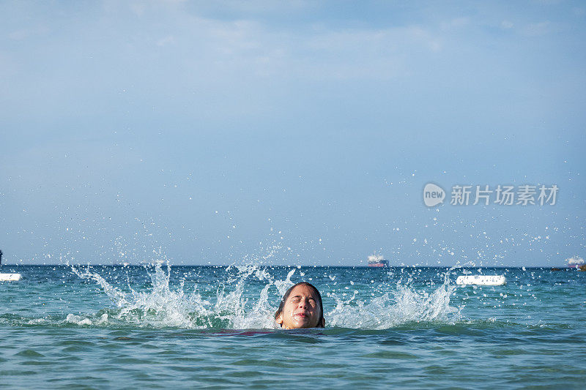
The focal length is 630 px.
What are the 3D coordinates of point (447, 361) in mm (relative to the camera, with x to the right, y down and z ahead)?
(1767, 1896, 7137)

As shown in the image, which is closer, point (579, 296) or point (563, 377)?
point (563, 377)

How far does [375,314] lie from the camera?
41.7 ft

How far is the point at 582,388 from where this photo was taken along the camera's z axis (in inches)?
228

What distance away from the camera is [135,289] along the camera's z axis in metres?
31.7

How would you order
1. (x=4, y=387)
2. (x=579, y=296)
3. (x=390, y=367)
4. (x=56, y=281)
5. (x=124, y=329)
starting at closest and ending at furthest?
(x=4, y=387) < (x=390, y=367) < (x=124, y=329) < (x=579, y=296) < (x=56, y=281)

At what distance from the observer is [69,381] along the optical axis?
5852 millimetres

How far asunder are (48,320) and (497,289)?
25.6 meters

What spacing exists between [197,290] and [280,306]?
19430mm

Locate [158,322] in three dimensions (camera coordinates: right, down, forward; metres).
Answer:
(-2.48, 2.35, 11.52)

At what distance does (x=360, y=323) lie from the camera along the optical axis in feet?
37.6

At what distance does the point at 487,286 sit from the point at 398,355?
33.9m

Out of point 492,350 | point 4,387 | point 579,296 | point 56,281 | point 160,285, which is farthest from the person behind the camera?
point 56,281

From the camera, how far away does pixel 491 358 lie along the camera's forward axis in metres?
7.35

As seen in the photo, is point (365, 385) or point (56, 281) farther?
point (56, 281)

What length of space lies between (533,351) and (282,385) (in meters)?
3.88

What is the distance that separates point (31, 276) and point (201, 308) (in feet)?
154

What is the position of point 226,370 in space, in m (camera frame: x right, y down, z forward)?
(-0.69, 1.82, 6.49)

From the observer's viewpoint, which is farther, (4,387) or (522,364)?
(522,364)

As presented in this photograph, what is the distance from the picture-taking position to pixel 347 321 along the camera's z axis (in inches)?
465

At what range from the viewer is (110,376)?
20.0 ft

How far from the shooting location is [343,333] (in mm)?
9469

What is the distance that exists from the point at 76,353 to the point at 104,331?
2.31m
